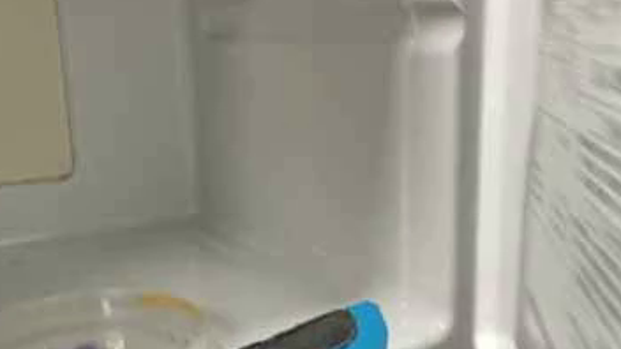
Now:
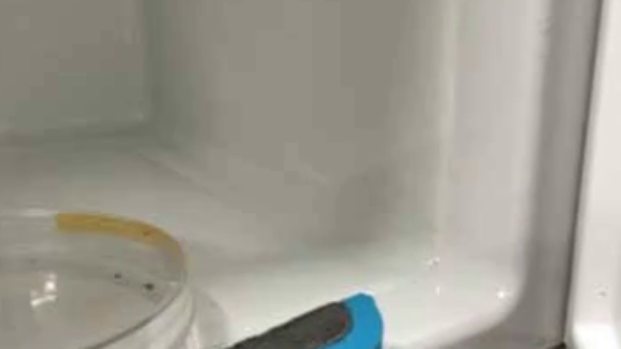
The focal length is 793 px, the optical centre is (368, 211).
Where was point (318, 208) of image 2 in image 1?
[325, 275]
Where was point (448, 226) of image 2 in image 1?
[408, 284]
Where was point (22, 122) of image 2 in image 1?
[110, 219]
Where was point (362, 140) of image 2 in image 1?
[353, 229]
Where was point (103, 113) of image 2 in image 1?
[167, 211]
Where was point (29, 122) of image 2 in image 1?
[115, 219]
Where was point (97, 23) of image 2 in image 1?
[165, 148]
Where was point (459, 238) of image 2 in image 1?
[415, 291]
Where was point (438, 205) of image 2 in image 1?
[401, 270]
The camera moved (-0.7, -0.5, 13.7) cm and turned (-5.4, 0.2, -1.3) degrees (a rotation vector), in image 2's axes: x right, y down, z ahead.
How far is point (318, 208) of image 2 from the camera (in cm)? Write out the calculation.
Match in image 1: (325, 275)
Lens distortion: small
Corrected for the turn = (325, 275) rotated by (5.4, -0.2, 1.3) degrees = (322, 199)
Disparity in y = 199 - 208 = -9 px, too small to triangulate
Estimated depth ≈ 28.6 cm
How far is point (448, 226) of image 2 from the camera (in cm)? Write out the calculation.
Match in image 1: (408, 284)
Lens distortion: small
Corrected for the turn = (408, 284) rotated by (5.4, -0.2, 1.3) degrees = (404, 210)
Disparity in x = 404 - 448 = -44 px
Pixels from centre = 404 - 368 = 36 px
Depth = (focal length * move right - pixels from centre * move ahead) / disparity = (793 * (-0.7) - 36 * 13.7) / (-44) = (-555.1 - 493.2) / (-44) = -1048.3 / (-44) = 23.8 cm
